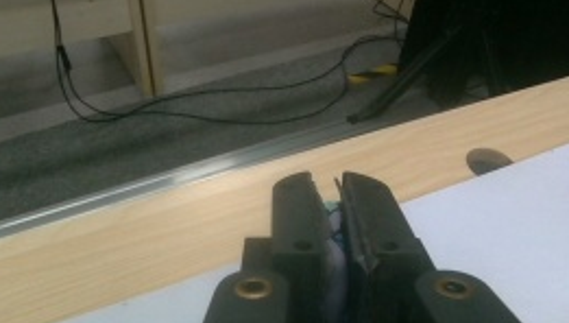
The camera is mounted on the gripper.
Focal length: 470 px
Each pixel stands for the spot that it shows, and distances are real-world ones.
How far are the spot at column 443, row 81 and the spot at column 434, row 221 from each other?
About 4.1 feet apart.
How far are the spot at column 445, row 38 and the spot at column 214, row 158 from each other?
About 2.5 feet apart.
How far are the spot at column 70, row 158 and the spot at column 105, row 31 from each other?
About 1.2 feet apart.
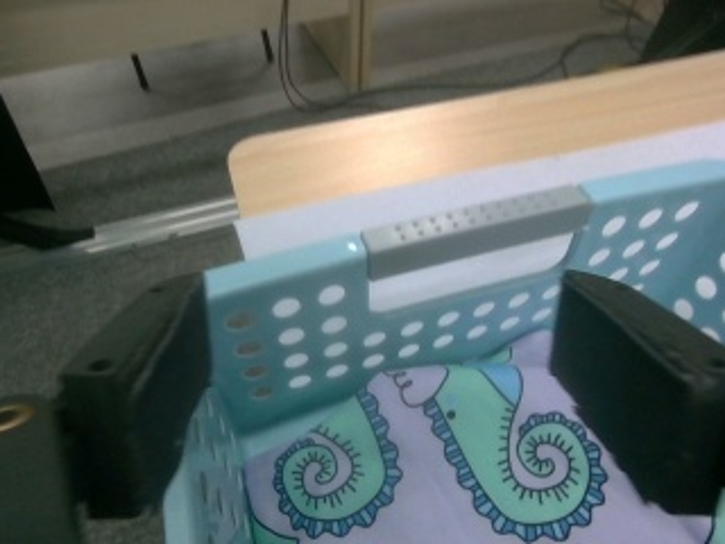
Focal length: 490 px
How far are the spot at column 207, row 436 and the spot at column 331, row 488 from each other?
About 0.2 feet apart.
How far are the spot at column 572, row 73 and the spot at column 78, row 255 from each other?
About 5.0 feet apart.
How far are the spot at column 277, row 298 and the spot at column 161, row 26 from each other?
About 4.0 feet apart.
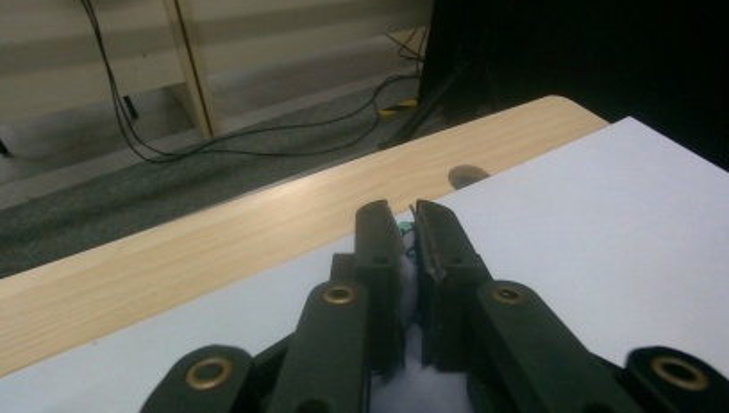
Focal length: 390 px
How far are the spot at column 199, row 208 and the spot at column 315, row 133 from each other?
About 1.7 feet apart.
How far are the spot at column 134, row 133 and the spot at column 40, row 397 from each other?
About 4.6 feet apart.
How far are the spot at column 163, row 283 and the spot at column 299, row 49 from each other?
About 4.2 feet apart.
